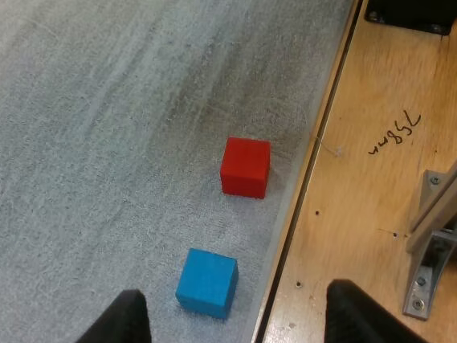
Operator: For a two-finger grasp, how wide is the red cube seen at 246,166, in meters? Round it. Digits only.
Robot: 0.04
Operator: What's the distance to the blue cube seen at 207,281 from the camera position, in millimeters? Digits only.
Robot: 381
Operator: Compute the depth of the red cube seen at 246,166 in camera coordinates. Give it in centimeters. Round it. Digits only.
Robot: 43
